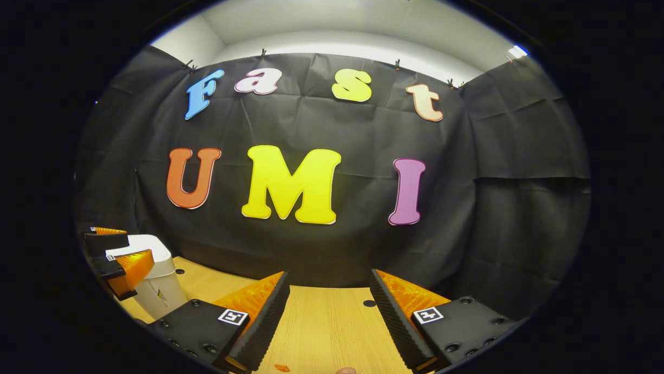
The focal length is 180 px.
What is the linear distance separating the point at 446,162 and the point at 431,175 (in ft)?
0.424

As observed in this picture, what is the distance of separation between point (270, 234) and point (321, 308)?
37.2 cm

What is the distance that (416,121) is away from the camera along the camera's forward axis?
2.391 feet

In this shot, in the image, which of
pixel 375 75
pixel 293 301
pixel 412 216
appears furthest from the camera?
pixel 375 75

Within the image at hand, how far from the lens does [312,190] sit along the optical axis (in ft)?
2.104

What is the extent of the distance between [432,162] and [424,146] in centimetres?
8.7

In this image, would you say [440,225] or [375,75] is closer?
[440,225]

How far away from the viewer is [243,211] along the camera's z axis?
1.994 feet

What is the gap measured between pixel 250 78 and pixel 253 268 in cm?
105.3

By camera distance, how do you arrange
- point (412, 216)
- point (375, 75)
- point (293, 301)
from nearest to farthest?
point (293, 301) < point (412, 216) < point (375, 75)

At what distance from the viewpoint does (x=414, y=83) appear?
0.790 meters

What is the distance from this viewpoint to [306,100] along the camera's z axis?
71.8 cm

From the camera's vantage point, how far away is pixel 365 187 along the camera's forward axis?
66.5 centimetres

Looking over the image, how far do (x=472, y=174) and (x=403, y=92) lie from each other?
0.618m

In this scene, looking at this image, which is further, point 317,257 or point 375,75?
point 375,75

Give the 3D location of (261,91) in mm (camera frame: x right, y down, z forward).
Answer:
(-339, -529, 687)

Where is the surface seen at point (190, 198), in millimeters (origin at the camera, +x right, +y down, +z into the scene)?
(-612, 45, 578)

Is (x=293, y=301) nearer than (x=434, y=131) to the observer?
Yes

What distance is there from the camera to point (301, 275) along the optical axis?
25.00 inches

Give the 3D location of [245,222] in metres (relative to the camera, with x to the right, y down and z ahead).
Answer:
(-0.336, 0.150, 0.606)

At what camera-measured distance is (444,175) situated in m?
0.693

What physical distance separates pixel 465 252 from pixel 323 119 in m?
1.006

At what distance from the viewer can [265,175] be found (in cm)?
63.2
